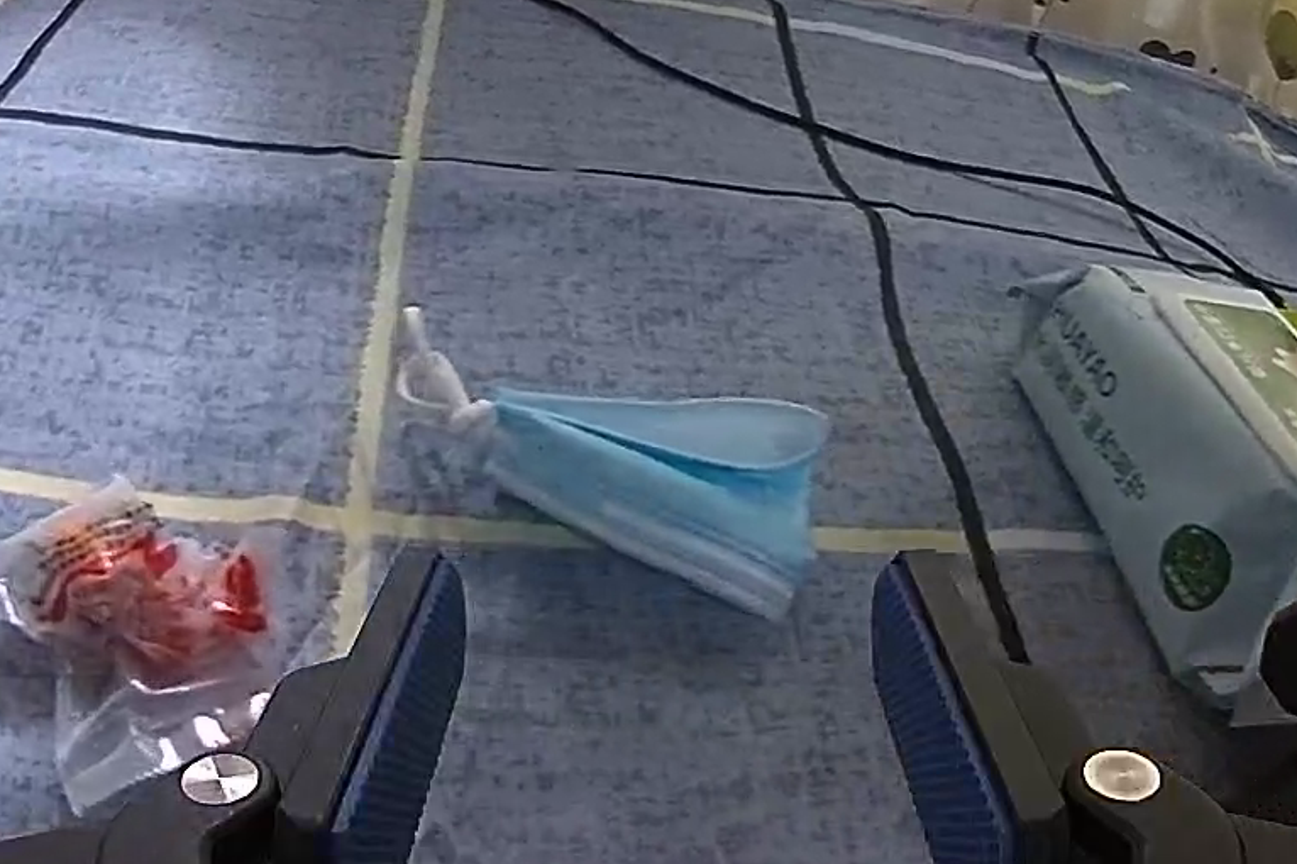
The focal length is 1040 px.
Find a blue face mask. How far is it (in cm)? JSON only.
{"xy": [688, 487], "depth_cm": 24.6}
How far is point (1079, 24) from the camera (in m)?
0.649
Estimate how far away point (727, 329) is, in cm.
33.4
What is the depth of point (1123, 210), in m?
0.472
